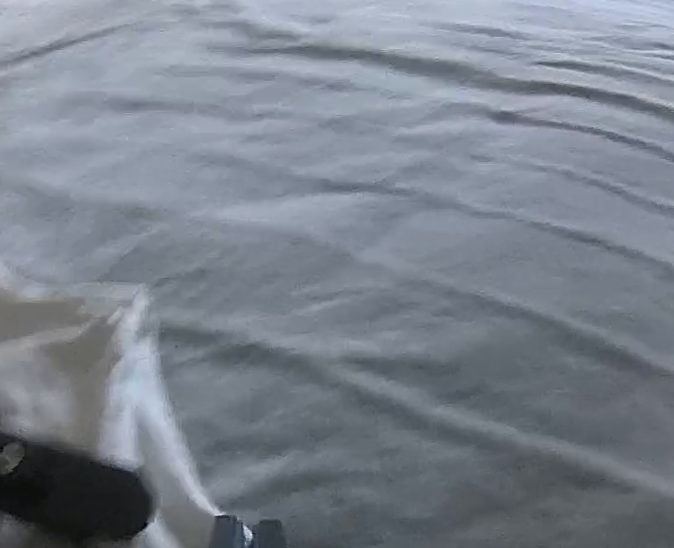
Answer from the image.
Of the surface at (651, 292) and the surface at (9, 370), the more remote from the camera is the surface at (651, 292).
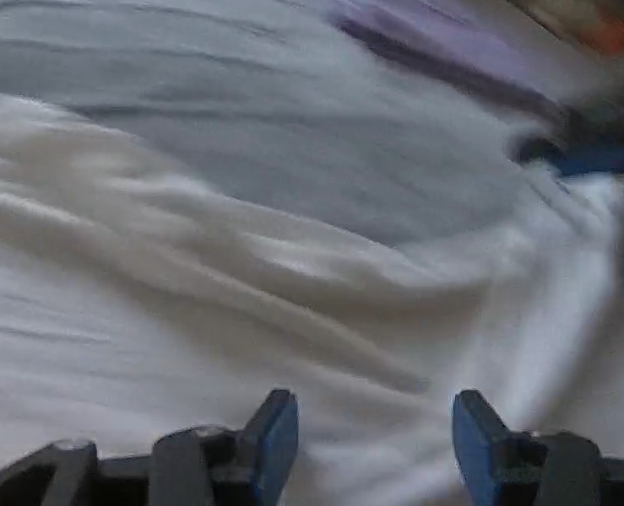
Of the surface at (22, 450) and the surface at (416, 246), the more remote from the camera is the surface at (416, 246).
